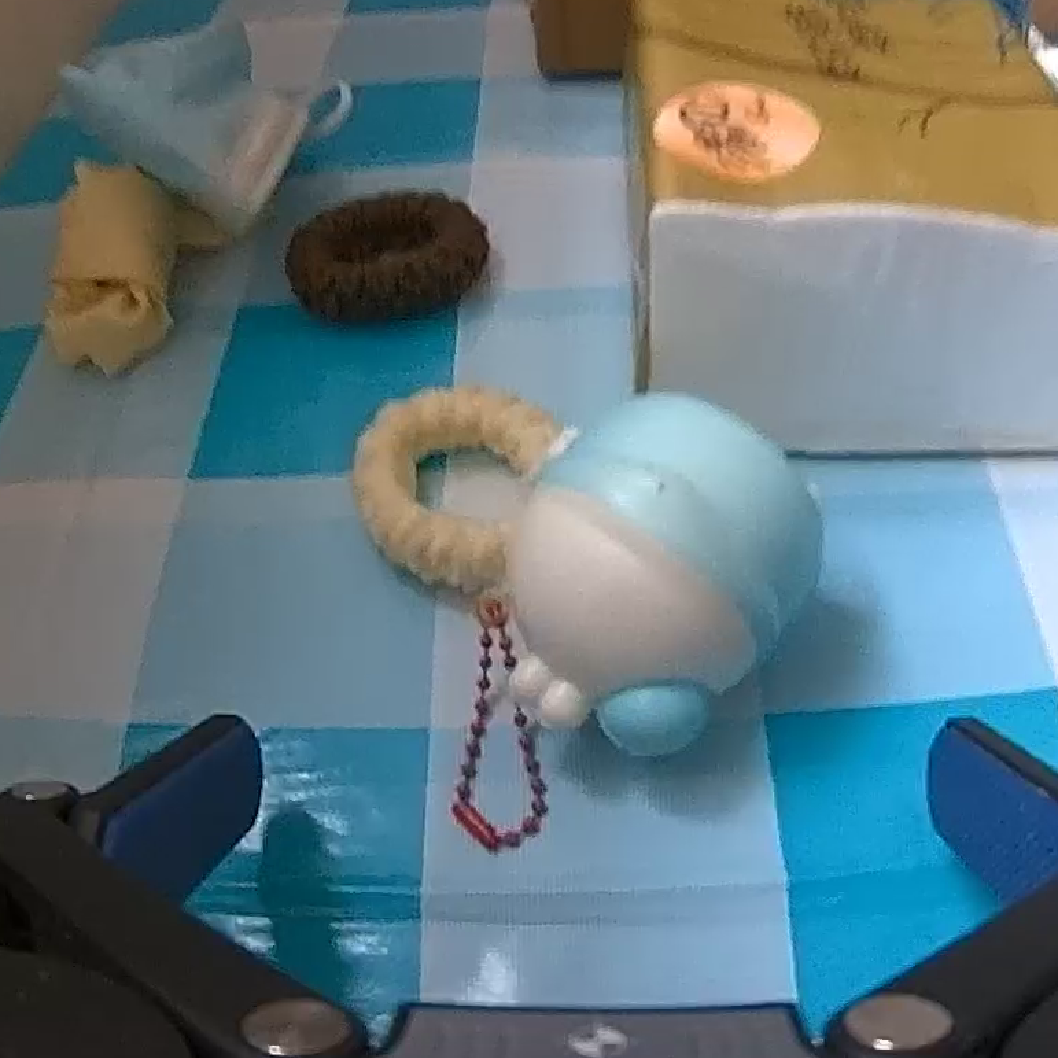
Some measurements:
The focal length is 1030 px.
[request] Which side of the photo is the blue face mask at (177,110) on, right or left?
[reply] Left.
[request] If the image is given a quarter turn counterclockwise, would the pale blue soft toy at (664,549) end up below or above the blue face mask?
[reply] Above.
[request] In a coordinate system for this image where y increases upward, would the pale blue soft toy get a lower y value than the blue face mask?
[reply] Yes.
[request] Assuming the pale blue soft toy and the blue face mask were identical in real size, which would cover more pixels, the pale blue soft toy or the blue face mask?
[reply] The pale blue soft toy.
[request] A rope from the camera is just long enough to reach the pale blue soft toy. Would it reach the blue face mask too?
[reply] No.
[request] Calling sorted(objects, key=lambda o: o.y) on pixel coordinates with y pointing down, which is last, the pale blue soft toy or the blue face mask?
[reply] The pale blue soft toy.
